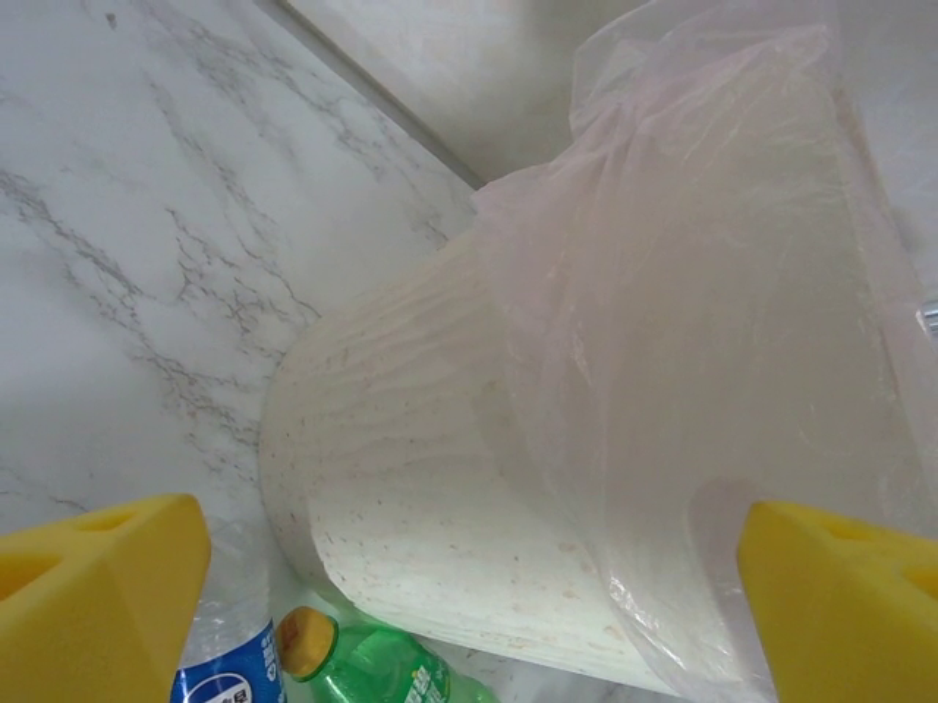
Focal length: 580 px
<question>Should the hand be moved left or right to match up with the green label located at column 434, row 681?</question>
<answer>left</answer>
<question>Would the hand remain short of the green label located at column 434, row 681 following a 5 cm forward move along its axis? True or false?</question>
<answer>true</answer>
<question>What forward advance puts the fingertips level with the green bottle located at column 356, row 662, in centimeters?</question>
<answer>10.8</answer>
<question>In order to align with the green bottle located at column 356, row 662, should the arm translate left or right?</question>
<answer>left</answer>
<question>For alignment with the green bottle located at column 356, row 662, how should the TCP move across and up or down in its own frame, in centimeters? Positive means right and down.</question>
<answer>[-6.0, 21.5]</answer>
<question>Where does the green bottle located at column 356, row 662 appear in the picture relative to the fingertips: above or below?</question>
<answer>below</answer>
